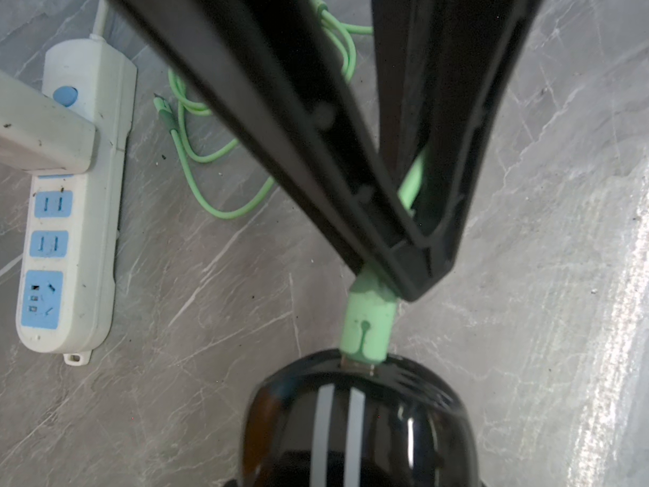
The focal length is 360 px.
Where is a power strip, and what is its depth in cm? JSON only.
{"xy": [64, 297], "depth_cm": 22.0}
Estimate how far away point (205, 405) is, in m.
0.220
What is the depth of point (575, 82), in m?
0.173
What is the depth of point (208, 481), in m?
0.215
